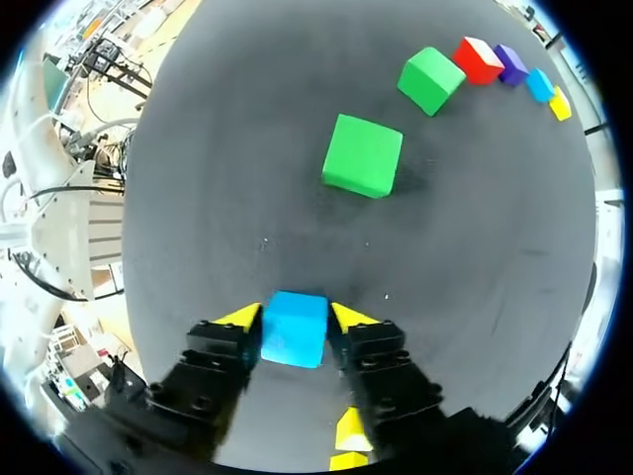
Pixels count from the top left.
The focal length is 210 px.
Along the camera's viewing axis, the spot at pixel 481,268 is 96 mm out.
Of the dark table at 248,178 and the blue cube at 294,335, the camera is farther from the dark table.
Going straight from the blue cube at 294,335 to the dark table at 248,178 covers 87 mm.
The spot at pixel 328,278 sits 112 mm from the camera.
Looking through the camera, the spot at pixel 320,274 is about 112 mm away.
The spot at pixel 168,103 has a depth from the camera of 123 mm.
